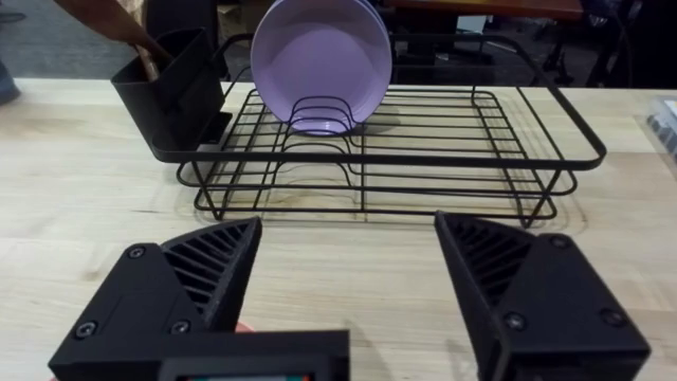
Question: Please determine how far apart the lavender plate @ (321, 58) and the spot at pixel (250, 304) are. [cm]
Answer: I'd say 30.2 cm.

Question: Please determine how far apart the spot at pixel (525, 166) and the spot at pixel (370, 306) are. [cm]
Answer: I'd say 17.2 cm.

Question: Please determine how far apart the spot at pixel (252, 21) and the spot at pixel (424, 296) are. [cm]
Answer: I'd say 284.0 cm.

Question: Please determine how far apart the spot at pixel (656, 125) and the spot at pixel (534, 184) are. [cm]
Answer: I'd say 22.3 cm.

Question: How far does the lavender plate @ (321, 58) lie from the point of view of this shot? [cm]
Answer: It's about 47.7 cm away.

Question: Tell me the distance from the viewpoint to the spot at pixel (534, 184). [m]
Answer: 0.436 m or so.

